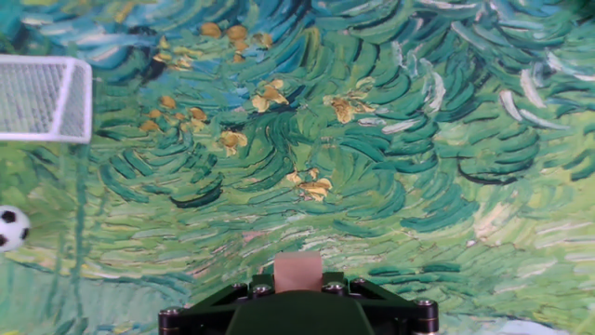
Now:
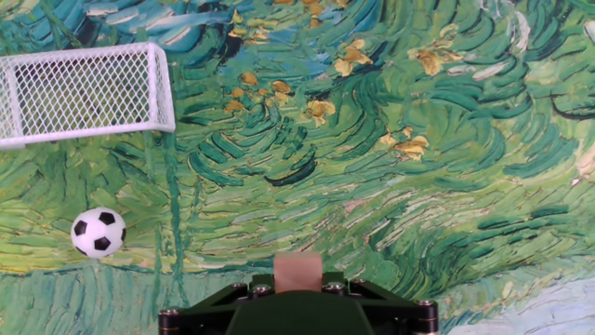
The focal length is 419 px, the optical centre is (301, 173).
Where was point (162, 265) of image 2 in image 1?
[61, 267]
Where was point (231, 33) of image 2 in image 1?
[156, 57]
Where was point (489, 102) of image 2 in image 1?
[395, 156]
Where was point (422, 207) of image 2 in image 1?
[318, 247]
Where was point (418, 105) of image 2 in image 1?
[327, 149]
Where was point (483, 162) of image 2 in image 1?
[382, 211]
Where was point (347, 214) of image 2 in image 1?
[244, 243]
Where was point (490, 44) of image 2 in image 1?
[404, 100]
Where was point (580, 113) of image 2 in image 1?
[484, 178]
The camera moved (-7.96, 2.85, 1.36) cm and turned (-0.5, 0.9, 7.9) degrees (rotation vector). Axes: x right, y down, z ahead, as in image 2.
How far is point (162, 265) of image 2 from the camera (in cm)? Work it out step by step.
In image 1: (61, 267)
Lens distortion: small
With the camera's turn undone = (61, 267) rotated by (0.5, -0.9, -7.9) degrees = (68, 297)
Disparity in x = 68 - 162 = -94 px
Pixels from centre = 68 - 301 = -233 px
Depth = (focal length × move right - pixels from centre × move ahead) / disparity = (419 × (-7.96) - (-233) × 1.36) / (-94) = (-3335.24 - (-316.88)) / (-94) = -3018.36 / (-94) = 32.1 cm
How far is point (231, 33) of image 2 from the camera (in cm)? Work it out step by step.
In image 1: (156, 57)
Lens distortion: small
With the camera's turn undone = (156, 57) rotated by (0.5, -0.9, -7.9) degrees = (133, 74)
Disparity in x = 133 - 231 = -98 px
Pixels from centre = 133 - 301 = -168 px
Depth = (focal length × move right - pixels from centre × move ahead) / disparity = (419 × (-7.96) - (-168) × 1.36) / (-98) = (-3335.24 - (-228.48)) / (-98) = -3106.76 / (-98) = 31.7 cm
